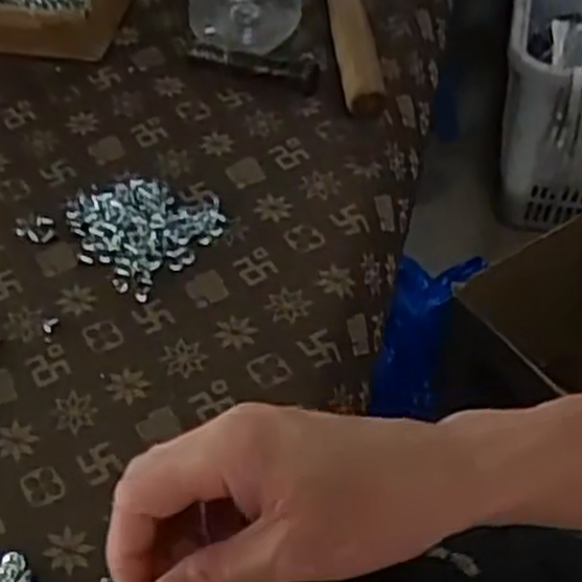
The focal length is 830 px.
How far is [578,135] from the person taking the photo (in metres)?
1.309

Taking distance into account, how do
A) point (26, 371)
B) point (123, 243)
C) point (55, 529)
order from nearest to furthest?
1. point (55, 529)
2. point (26, 371)
3. point (123, 243)

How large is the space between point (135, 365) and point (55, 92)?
0.776 ft

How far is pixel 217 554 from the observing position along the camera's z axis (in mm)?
296

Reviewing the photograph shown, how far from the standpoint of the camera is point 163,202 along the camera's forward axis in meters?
0.498

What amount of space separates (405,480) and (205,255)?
22.1 centimetres

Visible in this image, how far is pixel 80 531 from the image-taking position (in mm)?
367

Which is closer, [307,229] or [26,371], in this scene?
[26,371]

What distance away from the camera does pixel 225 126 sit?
0.548 m

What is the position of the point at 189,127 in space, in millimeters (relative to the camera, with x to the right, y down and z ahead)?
(-66, -103, 553)

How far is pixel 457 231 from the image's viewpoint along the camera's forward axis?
163.1 centimetres

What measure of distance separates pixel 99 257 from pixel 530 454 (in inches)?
10.73

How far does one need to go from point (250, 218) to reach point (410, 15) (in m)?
0.225

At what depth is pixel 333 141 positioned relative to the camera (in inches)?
21.19

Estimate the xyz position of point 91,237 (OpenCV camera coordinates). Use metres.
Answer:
(-0.116, -0.030, 0.483)

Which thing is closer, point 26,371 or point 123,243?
point 26,371

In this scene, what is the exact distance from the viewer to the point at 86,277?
0.470m

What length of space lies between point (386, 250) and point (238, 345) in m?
0.121

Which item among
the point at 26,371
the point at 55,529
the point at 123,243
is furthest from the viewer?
the point at 123,243

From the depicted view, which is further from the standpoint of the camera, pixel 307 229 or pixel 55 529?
pixel 307 229

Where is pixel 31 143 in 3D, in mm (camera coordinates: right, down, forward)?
(-167, -93, 542)

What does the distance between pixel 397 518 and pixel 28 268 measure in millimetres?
275

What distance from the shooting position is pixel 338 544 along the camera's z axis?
295 millimetres
